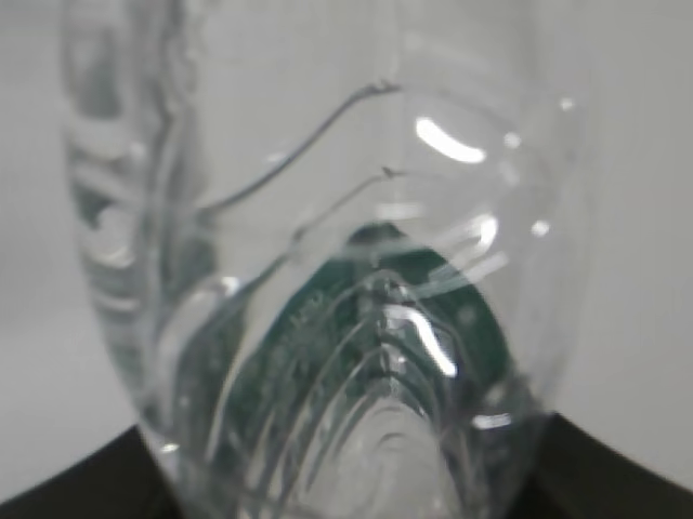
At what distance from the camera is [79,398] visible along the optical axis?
0.849ft

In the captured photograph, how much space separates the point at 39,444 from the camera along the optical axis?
0.798 ft

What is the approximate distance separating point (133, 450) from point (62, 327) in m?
0.196

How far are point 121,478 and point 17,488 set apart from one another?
0.221 metres

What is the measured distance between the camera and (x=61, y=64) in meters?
0.221

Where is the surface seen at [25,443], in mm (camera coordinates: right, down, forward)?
(-143, 90, 236)

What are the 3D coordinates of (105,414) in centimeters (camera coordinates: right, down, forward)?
(-12.5, 9.0, 27.5)

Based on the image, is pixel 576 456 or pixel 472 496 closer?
pixel 576 456

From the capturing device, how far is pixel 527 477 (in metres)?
0.067

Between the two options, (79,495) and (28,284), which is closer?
(79,495)

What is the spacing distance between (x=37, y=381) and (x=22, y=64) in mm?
134

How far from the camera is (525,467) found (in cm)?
6.9

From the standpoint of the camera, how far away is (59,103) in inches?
8.81

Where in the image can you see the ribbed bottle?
(347, 324)

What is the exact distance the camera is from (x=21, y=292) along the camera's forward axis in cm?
22.2

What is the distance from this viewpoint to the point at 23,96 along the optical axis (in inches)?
8.19

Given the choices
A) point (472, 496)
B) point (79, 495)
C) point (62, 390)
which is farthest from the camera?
point (62, 390)

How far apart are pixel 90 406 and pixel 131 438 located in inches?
8.58
